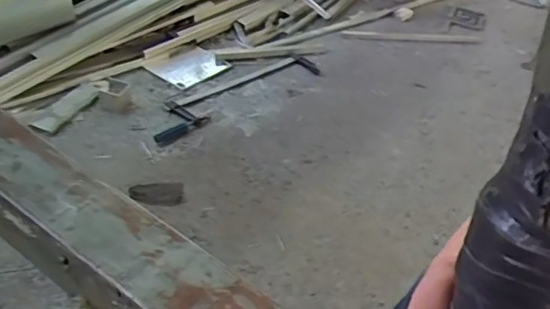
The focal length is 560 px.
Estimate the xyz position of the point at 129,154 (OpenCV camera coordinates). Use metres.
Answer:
(-0.330, 0.001, 1.256)

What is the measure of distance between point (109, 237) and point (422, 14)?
1.914m

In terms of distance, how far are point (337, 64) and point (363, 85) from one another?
125 millimetres

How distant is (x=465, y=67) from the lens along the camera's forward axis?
73.92 inches

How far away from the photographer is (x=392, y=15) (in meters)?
2.114

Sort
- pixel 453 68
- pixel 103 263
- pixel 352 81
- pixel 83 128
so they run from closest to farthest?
1. pixel 103 263
2. pixel 83 128
3. pixel 352 81
4. pixel 453 68

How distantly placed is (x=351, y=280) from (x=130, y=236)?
0.648 metres

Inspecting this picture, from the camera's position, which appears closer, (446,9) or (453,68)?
(453,68)

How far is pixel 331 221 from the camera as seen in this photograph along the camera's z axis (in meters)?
1.191

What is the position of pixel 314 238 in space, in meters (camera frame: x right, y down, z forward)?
(0.080, 0.172, 1.136)

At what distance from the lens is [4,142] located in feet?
1.879

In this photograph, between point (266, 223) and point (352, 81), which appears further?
point (352, 81)

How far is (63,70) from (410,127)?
37.24 inches

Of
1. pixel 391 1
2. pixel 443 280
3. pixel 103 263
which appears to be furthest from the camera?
pixel 391 1

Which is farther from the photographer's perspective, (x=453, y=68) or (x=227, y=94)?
(x=453, y=68)

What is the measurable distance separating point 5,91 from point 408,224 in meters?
0.968

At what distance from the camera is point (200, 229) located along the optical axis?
3.712 ft

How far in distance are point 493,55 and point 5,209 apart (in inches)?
70.63

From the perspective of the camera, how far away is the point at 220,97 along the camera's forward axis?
1.509 metres

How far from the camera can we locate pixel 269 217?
1185mm

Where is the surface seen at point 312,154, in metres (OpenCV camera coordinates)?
(0.091, 0.001, 1.356)

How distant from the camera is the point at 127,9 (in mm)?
1576

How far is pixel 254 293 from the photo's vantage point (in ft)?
1.544
